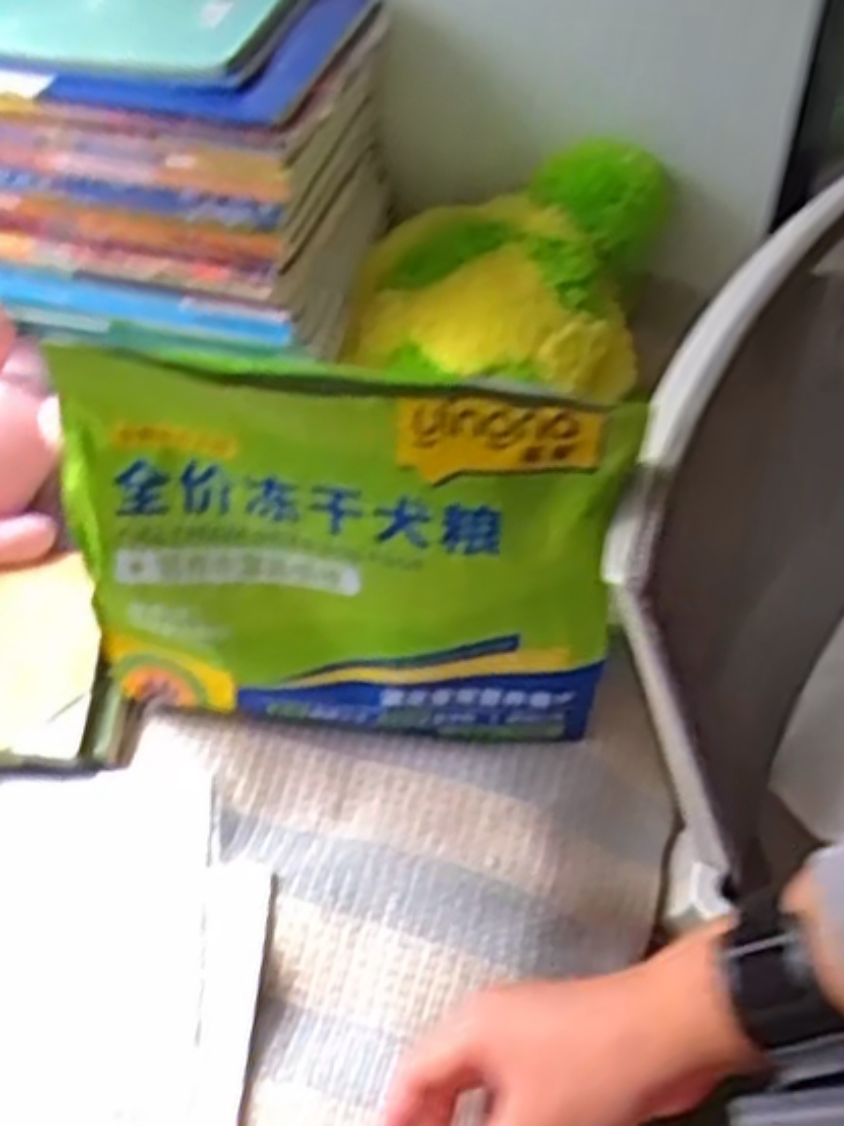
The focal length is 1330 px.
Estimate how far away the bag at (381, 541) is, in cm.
75.8
